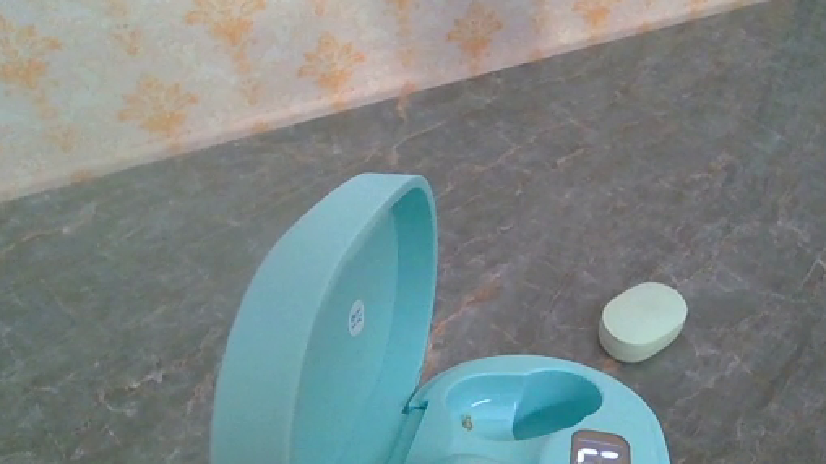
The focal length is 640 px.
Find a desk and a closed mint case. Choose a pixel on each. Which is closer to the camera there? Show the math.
Desk: pixel (805, 159), depth ≈ 55.1 cm
Closed mint case: pixel (643, 322), depth ≈ 39.4 cm
Compare the depths: 39.4 < 55.1
Closer: closed mint case
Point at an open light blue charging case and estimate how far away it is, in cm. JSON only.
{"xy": [343, 386], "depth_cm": 8.9}
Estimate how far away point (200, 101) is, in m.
0.515
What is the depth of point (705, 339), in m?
0.418
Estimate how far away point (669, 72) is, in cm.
63.7
